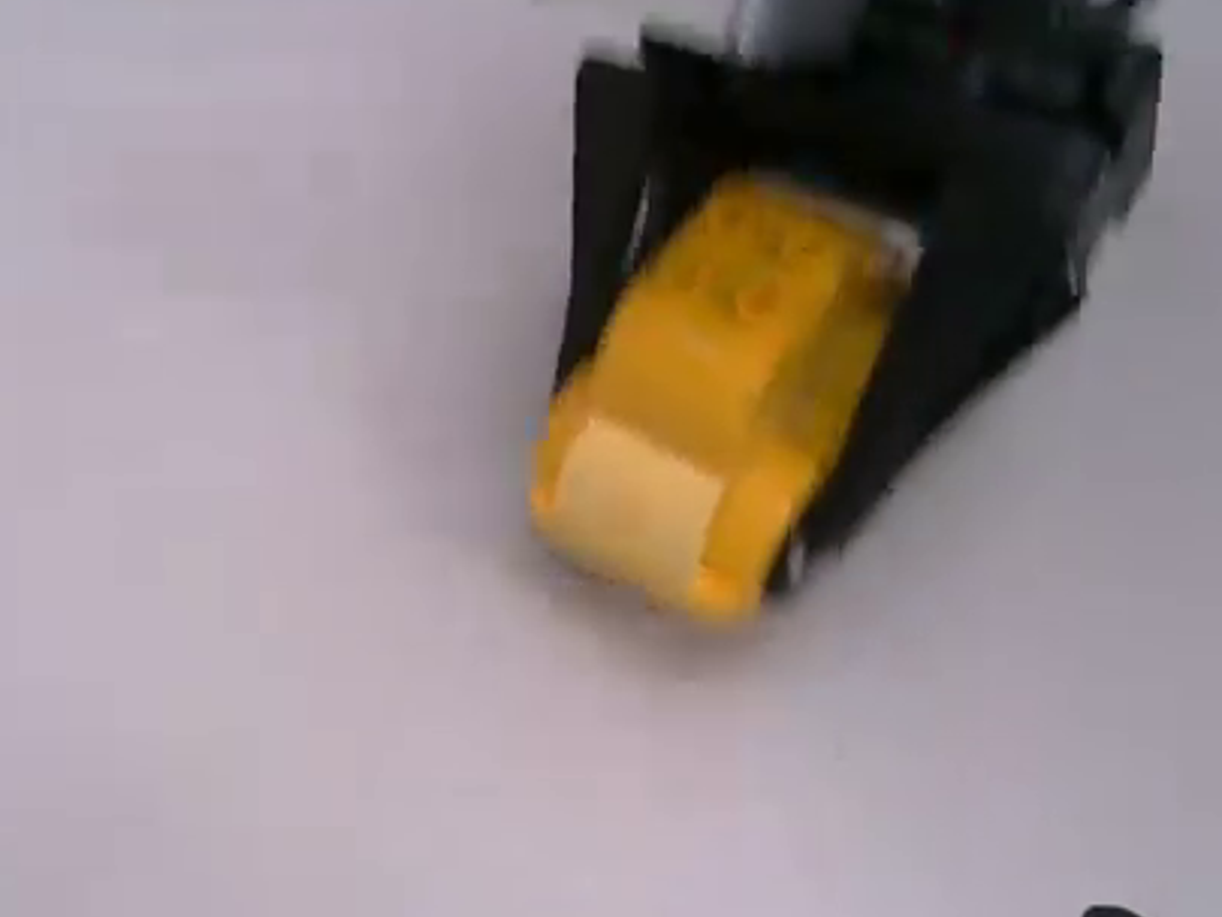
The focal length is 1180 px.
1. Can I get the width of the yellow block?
5.0 centimeters.
